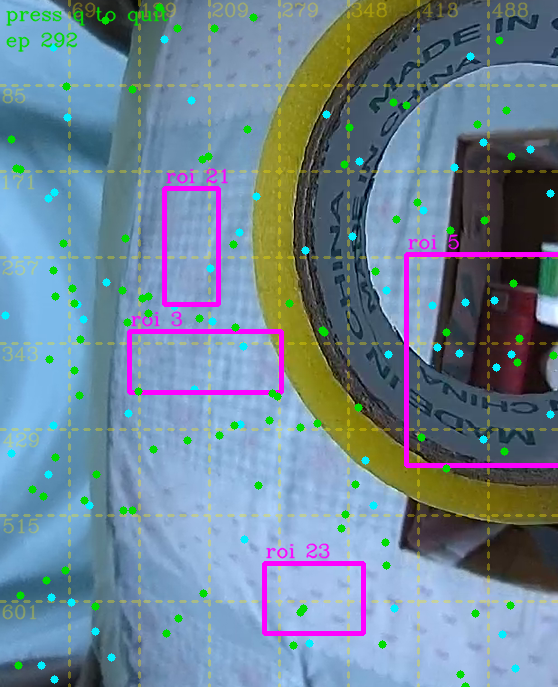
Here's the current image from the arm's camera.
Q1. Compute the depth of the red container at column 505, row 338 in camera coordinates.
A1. 15.4 inches

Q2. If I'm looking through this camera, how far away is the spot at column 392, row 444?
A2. 3.5 inches

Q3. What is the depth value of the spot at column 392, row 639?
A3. 19.8 inches

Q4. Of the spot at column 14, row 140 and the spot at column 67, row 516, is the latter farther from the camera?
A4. yes

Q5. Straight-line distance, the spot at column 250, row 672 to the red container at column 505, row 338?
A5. 20.9 inches

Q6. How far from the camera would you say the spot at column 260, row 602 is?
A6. 24.0 inches

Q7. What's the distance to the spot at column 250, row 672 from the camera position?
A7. 24.7 inches

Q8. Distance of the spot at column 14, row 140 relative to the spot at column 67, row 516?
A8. 28.2 inches

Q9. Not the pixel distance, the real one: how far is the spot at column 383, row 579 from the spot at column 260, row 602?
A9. 6.9 inches

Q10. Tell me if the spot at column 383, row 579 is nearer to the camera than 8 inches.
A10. no

